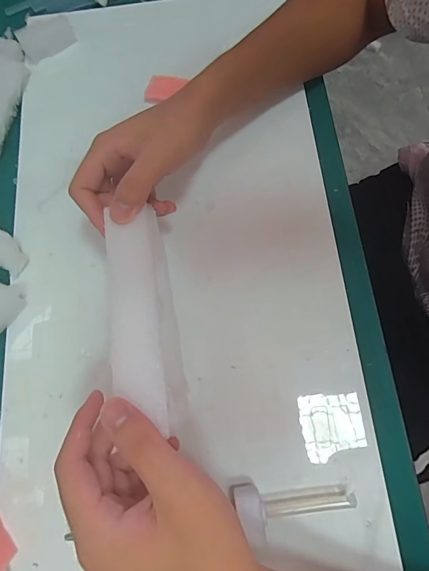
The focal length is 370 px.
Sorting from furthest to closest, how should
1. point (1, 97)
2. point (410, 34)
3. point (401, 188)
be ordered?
point (401, 188), point (1, 97), point (410, 34)

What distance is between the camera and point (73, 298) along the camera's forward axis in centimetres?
33.6

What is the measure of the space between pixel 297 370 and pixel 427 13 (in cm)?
30.4

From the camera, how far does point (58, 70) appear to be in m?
0.389

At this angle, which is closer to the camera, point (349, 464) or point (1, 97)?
point (349, 464)

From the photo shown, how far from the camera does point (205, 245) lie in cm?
33.6

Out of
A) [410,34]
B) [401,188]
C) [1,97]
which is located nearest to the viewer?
[410,34]

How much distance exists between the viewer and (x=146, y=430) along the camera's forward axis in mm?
215

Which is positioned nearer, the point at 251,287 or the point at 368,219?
the point at 251,287

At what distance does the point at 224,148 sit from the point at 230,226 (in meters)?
0.081

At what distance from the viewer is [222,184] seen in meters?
0.340

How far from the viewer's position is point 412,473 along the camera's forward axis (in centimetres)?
31.9

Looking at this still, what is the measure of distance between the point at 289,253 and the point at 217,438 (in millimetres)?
164

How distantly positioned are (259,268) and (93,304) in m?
0.153

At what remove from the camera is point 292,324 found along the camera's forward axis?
329 millimetres

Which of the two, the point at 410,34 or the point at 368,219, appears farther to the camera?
the point at 368,219

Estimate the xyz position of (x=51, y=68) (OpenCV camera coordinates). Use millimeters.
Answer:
(-187, -249, 383)

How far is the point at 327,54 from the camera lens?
0.329 m

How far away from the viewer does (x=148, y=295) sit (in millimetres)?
334

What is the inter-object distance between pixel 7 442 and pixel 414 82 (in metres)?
1.432

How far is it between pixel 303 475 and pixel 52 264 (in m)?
0.274

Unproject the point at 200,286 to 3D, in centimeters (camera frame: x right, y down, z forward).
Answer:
(-1.3, -0.1, 33.3)

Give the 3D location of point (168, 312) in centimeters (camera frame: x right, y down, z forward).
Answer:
(-4.1, 2.1, 33.2)
